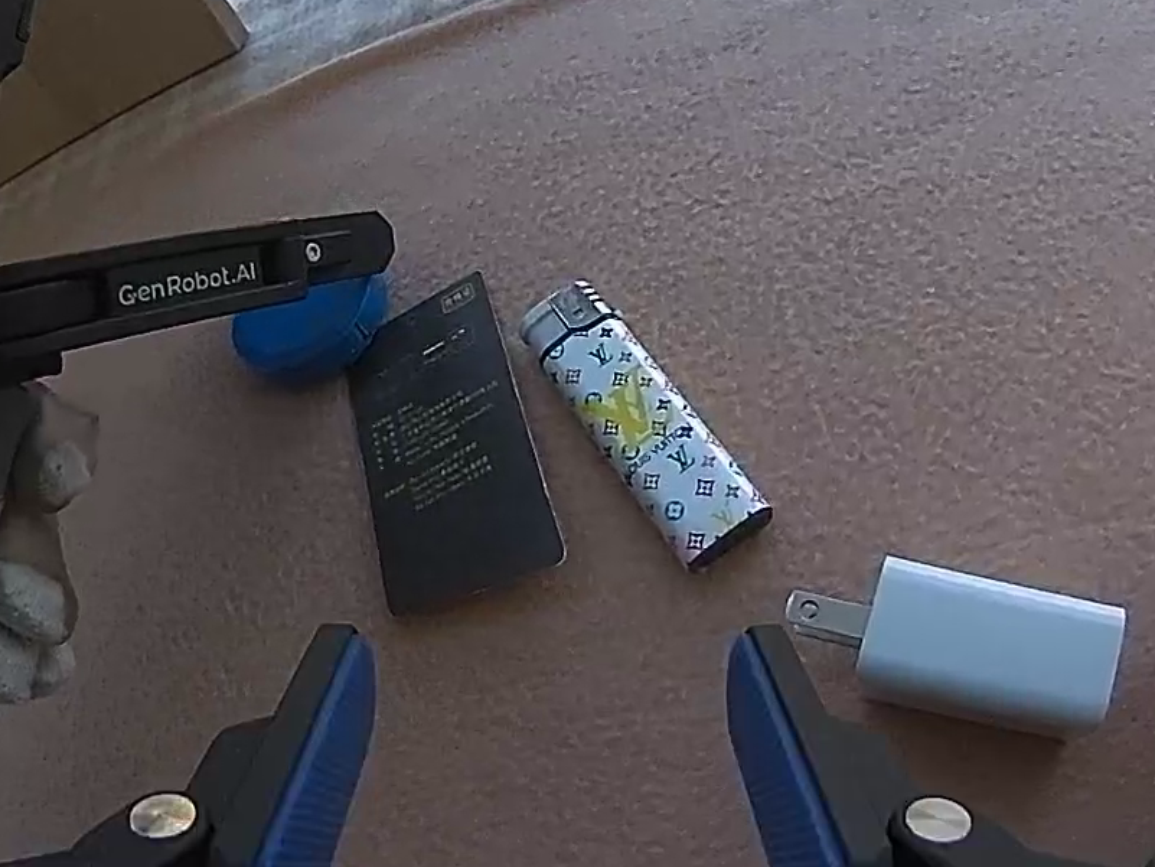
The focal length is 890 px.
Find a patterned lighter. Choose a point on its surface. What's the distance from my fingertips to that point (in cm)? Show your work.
Where the fingertips would meet: pixel (553, 663), depth ≈ 12.9 cm
Patterned lighter: pixel (645, 449), depth ≈ 20.2 cm
Forward = object depth - fingertip depth = 20.2 - 12.9 = 7.3 cm
Right of the fingertips ≈ 2.2 cm
Down from the fingertips ≈ -2.9 cm
Straight-line distance = √(forward² + right² + down²) = √(7.3² + 2.2² + (-2.9)²) = 8.2 cm
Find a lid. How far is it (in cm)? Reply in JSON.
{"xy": [306, 333], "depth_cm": 25.4}
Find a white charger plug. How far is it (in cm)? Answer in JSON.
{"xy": [991, 644], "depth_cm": 13.4}
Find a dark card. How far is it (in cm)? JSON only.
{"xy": [457, 463], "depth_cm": 23.1}
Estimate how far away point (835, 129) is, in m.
0.23
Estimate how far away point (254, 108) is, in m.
0.34
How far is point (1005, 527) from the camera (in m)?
0.17
